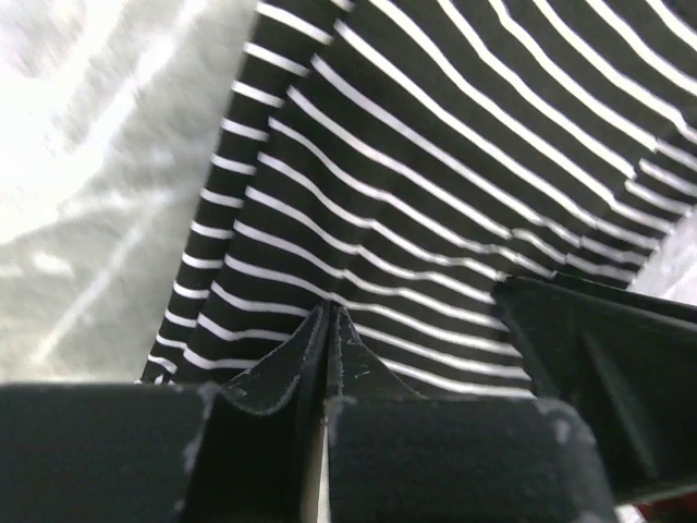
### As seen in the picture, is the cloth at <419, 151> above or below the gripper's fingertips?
Above

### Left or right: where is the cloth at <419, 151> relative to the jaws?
Right

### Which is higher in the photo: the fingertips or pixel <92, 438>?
The fingertips

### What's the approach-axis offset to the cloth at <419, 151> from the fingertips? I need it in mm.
Approximately 27 mm

